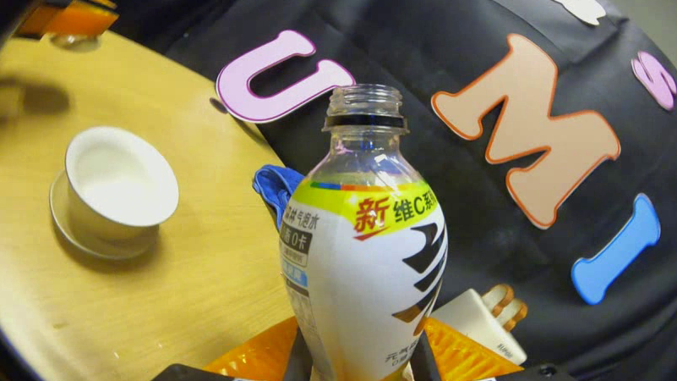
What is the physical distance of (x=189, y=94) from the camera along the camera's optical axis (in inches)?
21.48

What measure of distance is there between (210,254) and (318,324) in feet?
0.72

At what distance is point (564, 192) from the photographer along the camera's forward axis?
0.44m

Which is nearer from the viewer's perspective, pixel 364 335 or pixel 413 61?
pixel 364 335

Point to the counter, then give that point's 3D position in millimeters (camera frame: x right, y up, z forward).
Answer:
[178,308], at (-132, -106, 174)

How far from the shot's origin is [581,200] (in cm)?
42.1

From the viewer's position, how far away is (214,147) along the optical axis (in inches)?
18.22

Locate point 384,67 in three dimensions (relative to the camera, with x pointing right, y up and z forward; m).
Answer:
(0.104, 0.331, 0.577)

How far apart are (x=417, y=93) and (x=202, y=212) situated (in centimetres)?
50.2

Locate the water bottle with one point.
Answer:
(365, 256)

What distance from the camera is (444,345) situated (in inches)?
3.68

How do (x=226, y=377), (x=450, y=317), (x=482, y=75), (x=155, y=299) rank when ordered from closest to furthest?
(x=226, y=377) → (x=155, y=299) → (x=450, y=317) → (x=482, y=75)

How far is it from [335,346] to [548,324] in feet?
2.12

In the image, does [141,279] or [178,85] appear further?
[178,85]

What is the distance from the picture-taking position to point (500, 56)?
47.6 centimetres

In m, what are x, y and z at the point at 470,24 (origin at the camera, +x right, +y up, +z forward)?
(0.310, 0.469, 0.493)

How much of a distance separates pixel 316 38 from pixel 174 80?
1.292ft

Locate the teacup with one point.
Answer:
(119,186)

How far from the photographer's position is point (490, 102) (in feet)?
1.60

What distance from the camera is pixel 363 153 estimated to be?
9.2 centimetres
